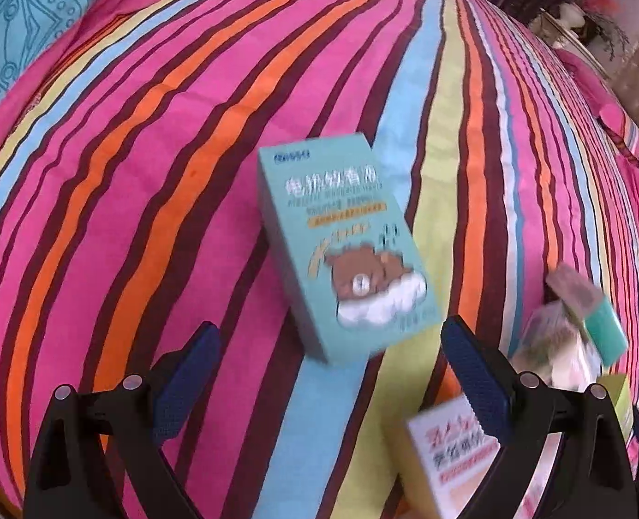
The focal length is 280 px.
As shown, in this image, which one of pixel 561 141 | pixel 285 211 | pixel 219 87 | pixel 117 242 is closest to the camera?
pixel 285 211

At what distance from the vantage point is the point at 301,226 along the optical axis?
0.304ft

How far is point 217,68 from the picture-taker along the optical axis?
16.4 cm

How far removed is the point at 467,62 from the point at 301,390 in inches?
14.83

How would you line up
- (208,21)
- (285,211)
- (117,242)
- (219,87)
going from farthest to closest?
(208,21), (219,87), (117,242), (285,211)

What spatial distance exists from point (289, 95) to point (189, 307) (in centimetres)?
14.5

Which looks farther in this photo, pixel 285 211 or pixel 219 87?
pixel 219 87

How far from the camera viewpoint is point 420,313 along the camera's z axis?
0.093 meters

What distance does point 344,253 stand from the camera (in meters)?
0.093

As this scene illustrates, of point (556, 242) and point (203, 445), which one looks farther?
point (556, 242)

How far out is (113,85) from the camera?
0.471 feet

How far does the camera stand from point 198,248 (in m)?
0.129

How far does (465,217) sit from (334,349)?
0.136 meters

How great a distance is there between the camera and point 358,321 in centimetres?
8.8

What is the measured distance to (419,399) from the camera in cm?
13.0

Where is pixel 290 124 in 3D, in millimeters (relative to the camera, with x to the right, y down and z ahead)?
(-18, -83, 161)

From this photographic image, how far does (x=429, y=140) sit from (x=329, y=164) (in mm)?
122

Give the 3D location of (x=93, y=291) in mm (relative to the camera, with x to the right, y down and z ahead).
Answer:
(-115, 17, 110)

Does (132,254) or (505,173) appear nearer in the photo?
(132,254)

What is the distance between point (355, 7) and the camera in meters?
0.235

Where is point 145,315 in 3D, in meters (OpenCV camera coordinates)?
(-0.083, 0.027, 0.115)

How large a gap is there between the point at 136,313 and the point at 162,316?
1.4cm

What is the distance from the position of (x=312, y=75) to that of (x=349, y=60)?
45 mm
